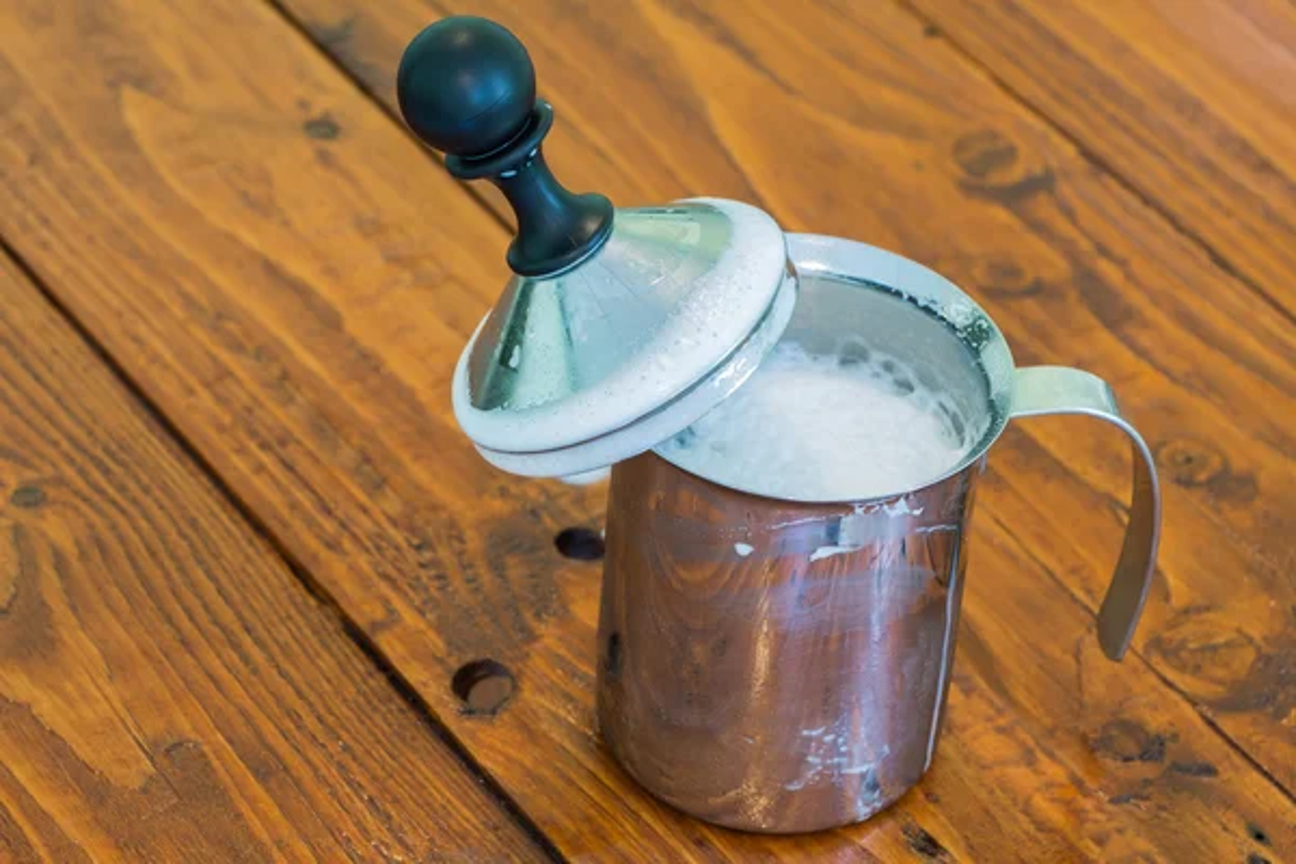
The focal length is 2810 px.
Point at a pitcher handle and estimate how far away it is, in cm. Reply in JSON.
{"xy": [1143, 495], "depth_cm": 77.7}
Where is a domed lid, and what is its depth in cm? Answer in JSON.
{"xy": [588, 277], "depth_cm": 71.6}
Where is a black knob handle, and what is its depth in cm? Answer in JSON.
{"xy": [497, 137], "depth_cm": 68.8}
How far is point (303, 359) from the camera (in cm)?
93.5
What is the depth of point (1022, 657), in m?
0.848
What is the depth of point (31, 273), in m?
0.963
